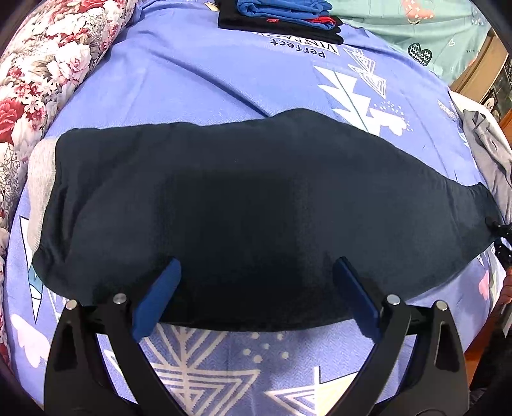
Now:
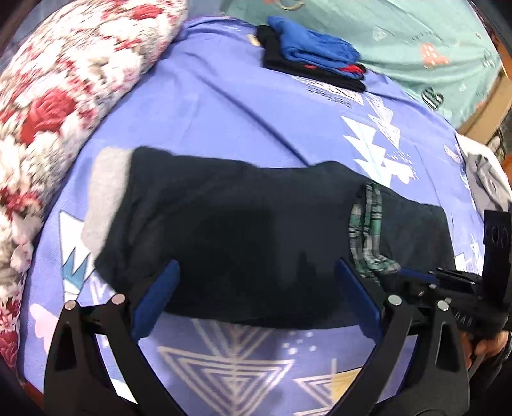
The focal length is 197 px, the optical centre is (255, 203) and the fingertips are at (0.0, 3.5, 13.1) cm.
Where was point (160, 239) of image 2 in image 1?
[93, 229]
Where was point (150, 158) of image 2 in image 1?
[72, 140]
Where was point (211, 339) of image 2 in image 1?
[154, 343]
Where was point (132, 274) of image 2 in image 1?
[66, 270]
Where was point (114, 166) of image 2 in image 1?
[43, 157]
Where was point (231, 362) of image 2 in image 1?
[180, 371]
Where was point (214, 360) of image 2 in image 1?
[161, 369]
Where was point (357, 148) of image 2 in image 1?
[336, 97]
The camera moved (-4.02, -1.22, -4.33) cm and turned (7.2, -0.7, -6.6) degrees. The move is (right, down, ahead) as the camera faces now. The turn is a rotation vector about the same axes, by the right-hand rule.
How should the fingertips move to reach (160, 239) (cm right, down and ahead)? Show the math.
Same point in image 1: (93, 229)
Lens distortion: too large to triangulate
Depth ≈ 13.6 cm
Right of the camera ≈ -7.2 cm
Down from the camera ≈ 2.7 cm
Offset = (right, down, depth) − fingertips = (-7.2, 2.7, 13.6) − (0.0, 3.5, 13.1) = (-7.2, -0.8, 0.5) cm
Between the fingers? no
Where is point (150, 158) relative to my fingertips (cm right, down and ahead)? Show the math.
Same point in image 1: (72, 140)
Lens distortion: too large to triangulate
Depth ≈ 14.3 cm
Right of the camera ≈ -8.6 cm
Down from the camera ≈ -3.8 cm
Offset = (right, down, depth) − fingertips = (-8.6, -3.8, 14.3) − (0.0, 3.5, 13.1) = (-8.6, -7.3, 1.2) cm
Between the fingers? no
